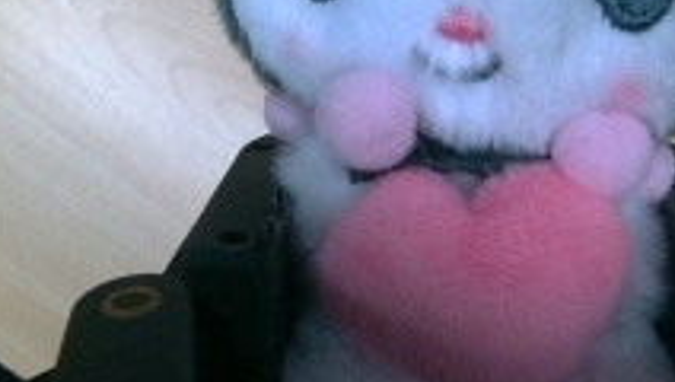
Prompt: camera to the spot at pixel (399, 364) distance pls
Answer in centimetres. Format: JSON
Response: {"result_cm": 7.5}

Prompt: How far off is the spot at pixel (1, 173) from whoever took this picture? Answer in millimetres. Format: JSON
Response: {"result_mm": 276}

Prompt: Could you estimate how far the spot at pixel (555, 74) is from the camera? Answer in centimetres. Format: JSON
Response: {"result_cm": 6.9}

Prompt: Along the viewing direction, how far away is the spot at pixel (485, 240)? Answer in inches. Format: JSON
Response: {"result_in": 2.8}

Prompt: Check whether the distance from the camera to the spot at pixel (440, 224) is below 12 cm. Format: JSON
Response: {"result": true}

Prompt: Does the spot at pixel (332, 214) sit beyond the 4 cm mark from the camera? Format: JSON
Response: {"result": true}

